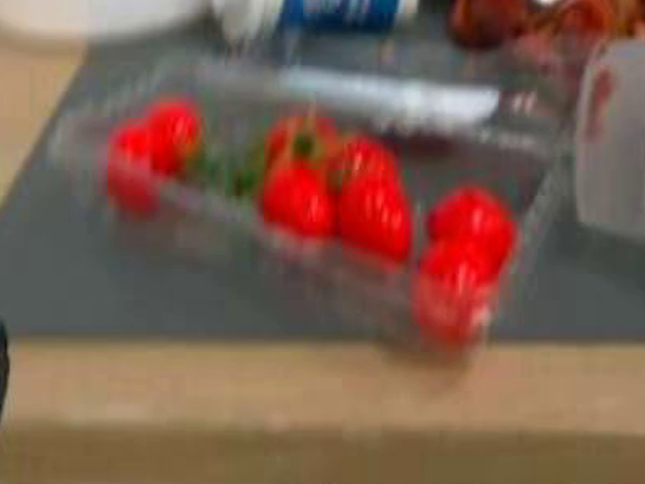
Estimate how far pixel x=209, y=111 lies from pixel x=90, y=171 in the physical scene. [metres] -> 0.070m
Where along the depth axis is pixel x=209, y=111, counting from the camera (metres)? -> 0.359m
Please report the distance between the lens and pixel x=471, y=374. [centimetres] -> 25.5cm
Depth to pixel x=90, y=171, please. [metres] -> 0.307m
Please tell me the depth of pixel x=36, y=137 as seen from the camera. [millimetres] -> 387mm
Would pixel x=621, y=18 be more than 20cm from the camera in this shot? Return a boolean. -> True
